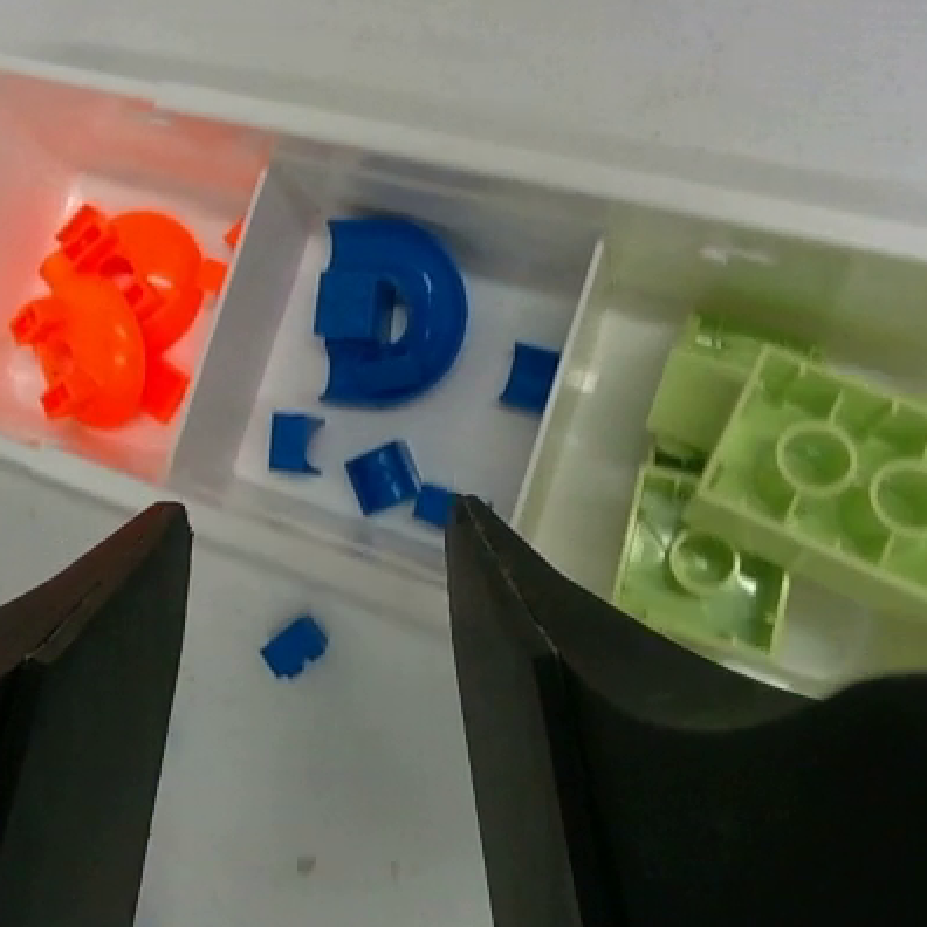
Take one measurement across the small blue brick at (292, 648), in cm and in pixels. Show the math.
Actual span ≈ 1.8 cm
Edge pixels: (270, 665), (321, 628)
Span in the image = √((321 − 270)² + (665 − 628)²) = 63 px
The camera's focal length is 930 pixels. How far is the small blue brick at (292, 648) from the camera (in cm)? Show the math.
Distance = focal length × actual span ÷ span in the image = 930 × 1.8 ÷ 63 = 26.6 cm
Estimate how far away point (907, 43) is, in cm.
23.0
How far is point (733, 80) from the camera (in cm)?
24.2
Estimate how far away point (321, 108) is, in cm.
27.8
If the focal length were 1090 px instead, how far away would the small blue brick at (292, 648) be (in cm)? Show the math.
Distance = focal length × actual span ÷ span in the image = 1090 × 1.8 ÷ 63 = 31.1 cm
